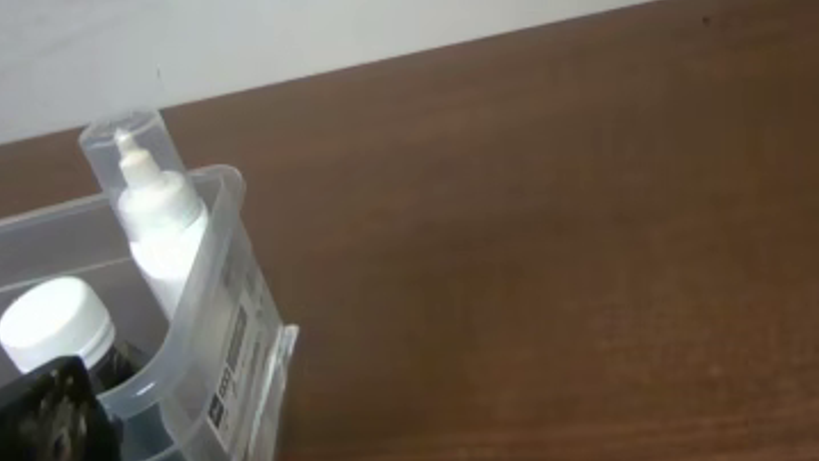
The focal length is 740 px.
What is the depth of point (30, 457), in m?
0.075
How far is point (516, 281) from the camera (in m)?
0.363
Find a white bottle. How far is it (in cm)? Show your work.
Pixel: (160, 204)
Edge pixels: (129, 230), (204, 203)
Size in the image = sqrt((204 - 129)^2 + (230 - 203)^2) = 80 px
Physical size ≈ 2.8 cm
Distance from the camera = focal length * physical size / size in the image = 740 * 2.8 / 80 = 25.9 cm
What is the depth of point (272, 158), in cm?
53.8
